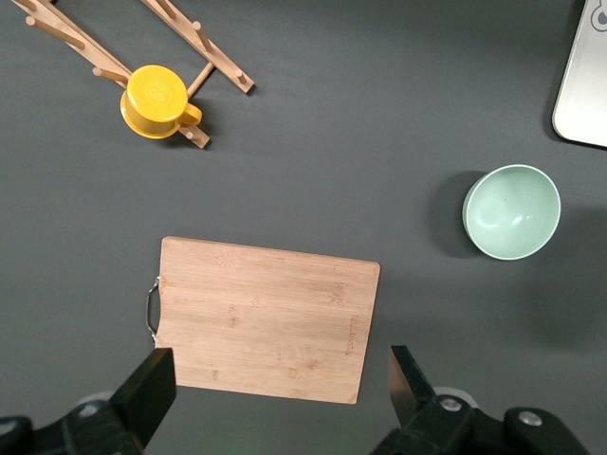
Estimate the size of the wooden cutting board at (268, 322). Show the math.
Actual span: about 32.6 cm
Edges: (161, 309), (368, 334)
Span in pixels = sqrt((368 - 161)^2 + (334 - 309)^2) = 209 px
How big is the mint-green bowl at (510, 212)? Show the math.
Actual span: about 13.2 cm
Edges: (492, 171), (533, 253)
Span in pixels = sqrt((533 - 492)^2 + (253 - 171)^2) = 92 px
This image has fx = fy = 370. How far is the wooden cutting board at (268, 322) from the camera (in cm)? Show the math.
Distance = focal length * actual span / span in pixels = 370 * 32.6 / 209 = 57.7 cm
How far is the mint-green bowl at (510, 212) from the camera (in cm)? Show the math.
Distance = focal length * actual span / span in pixels = 370 * 13.2 / 92 = 53.1 cm
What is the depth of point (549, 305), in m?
0.594
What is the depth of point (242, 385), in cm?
59.3
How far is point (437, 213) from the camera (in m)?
0.566
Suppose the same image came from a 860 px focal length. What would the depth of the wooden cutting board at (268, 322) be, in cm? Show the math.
Distance = focal length * actual span / span in pixels = 860 * 32.6 / 209 = 134.1 cm
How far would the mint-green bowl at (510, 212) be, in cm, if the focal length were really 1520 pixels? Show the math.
Distance = focal length * actual span / span in pixels = 1520 * 13.2 / 92 = 218.1 cm
